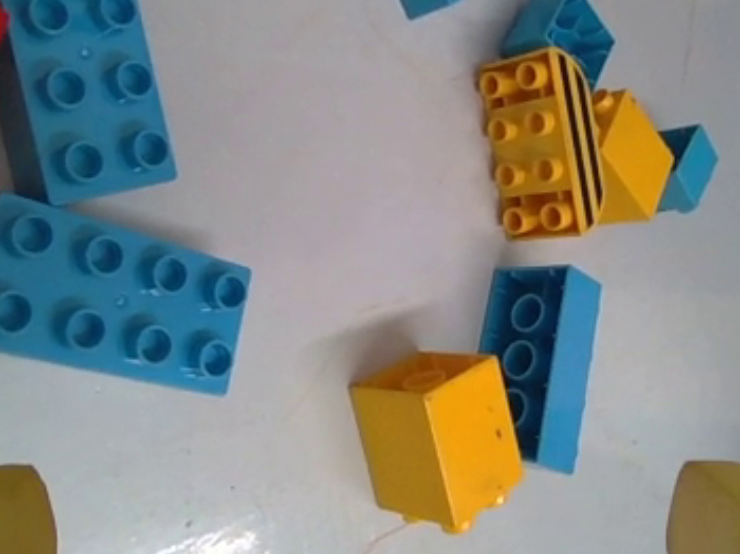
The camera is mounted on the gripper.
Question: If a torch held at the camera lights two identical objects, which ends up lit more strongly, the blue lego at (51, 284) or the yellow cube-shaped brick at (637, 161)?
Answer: the blue lego

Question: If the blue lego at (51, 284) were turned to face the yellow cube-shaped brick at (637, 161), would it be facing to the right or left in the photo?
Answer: right

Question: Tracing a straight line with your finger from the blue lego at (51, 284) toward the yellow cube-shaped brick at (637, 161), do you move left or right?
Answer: right

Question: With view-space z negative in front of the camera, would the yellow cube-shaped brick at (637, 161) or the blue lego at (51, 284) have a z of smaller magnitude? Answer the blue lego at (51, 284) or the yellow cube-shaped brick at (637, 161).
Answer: the blue lego

